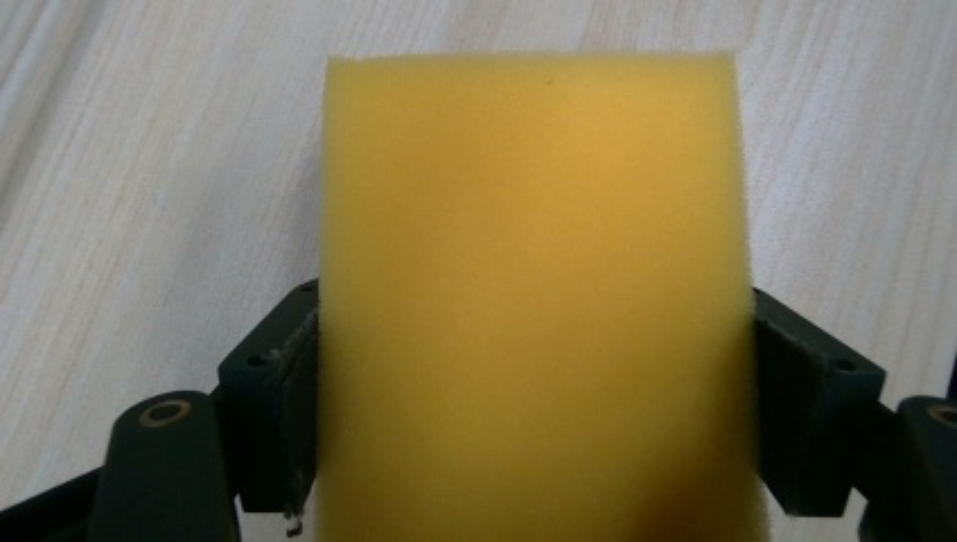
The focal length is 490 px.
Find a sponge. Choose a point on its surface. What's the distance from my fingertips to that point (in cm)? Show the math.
Where the fingertips would meet: at (520, 303), depth ~ 11.4 cm
Sponge: at (531, 283), depth ~ 7.4 cm
Ahead = object depth - fingertip depth = 7.4 - 11.4 = -4.0 cm
Right of the fingertips ~ -0.2 cm
Down from the fingertips ~ -0.6 cm
Distance = sqrt(ahead**2 + right**2 + down**2) = sqrt((-4.0)**2 + (-0.2)**2 + (-0.6)**2) = 4.0 cm
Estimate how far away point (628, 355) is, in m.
0.07
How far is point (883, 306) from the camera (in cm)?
11.6
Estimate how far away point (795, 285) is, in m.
0.12
